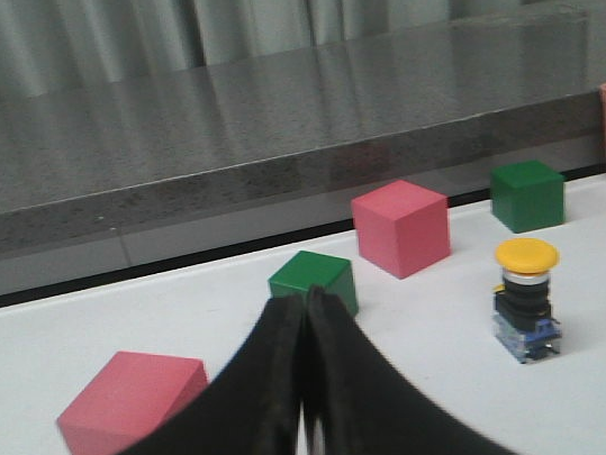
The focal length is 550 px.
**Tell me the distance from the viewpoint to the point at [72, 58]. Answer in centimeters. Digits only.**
108

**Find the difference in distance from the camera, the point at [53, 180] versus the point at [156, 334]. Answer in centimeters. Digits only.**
9

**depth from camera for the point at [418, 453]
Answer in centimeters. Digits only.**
6

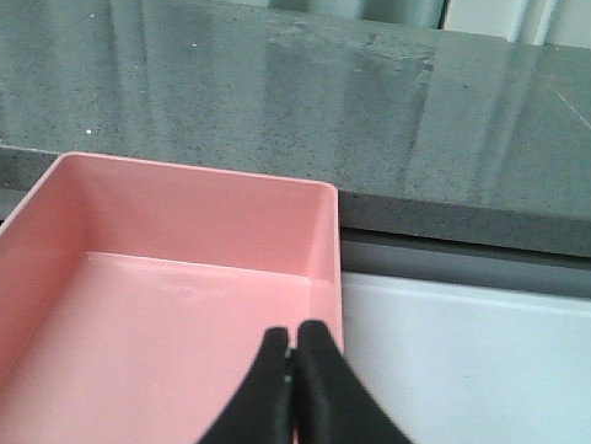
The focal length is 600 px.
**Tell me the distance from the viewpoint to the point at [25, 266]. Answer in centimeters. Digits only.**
46

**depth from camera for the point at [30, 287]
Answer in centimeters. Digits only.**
47

